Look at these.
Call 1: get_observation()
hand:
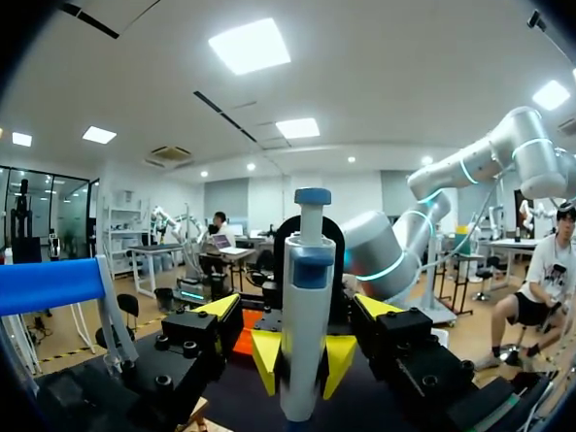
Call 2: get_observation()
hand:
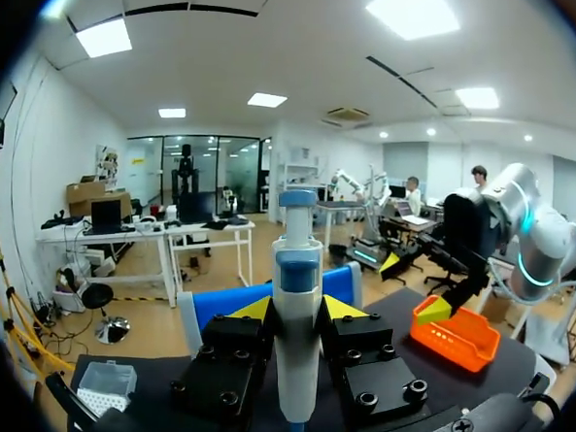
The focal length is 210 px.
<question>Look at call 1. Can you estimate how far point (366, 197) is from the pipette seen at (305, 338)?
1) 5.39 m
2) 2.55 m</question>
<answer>1) 5.39 m</answer>
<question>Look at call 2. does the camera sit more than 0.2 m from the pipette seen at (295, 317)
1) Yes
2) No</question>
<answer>2) No</answer>
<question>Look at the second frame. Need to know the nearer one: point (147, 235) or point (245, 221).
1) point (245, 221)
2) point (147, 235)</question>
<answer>2) point (147, 235)</answer>
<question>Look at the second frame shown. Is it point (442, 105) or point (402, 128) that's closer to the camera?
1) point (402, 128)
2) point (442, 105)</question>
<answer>2) point (442, 105)</answer>
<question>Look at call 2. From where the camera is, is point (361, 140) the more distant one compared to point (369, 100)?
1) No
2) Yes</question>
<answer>2) Yes</answer>
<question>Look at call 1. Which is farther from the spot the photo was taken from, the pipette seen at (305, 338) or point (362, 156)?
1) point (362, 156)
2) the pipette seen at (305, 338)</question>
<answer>1) point (362, 156)</answer>
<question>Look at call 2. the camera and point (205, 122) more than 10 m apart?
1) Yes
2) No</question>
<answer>2) No</answer>
